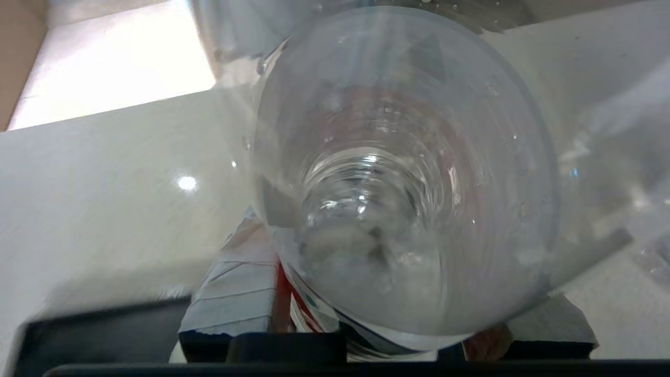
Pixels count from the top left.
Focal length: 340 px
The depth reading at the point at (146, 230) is 33.7 cm.
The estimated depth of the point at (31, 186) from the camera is 37.3 cm.
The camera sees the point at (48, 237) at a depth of 34.2 cm.
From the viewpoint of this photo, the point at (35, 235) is 34.5 cm away.
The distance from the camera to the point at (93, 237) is 33.9 cm.
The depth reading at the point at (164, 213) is 34.4 cm.
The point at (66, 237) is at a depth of 34.1 cm.
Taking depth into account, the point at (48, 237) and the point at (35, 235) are 1.6 cm apart.
